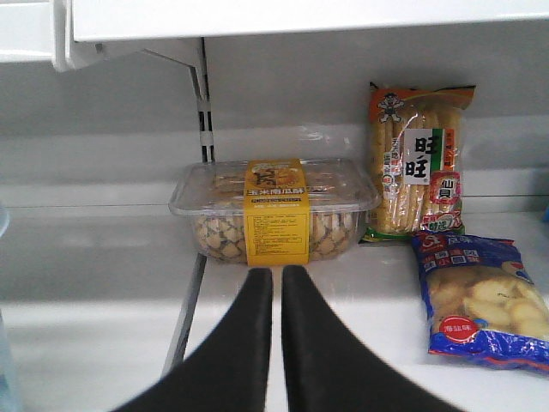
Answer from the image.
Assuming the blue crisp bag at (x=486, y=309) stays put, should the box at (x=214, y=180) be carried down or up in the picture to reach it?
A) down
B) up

A)

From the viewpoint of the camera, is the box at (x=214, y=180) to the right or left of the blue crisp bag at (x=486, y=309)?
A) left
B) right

A)

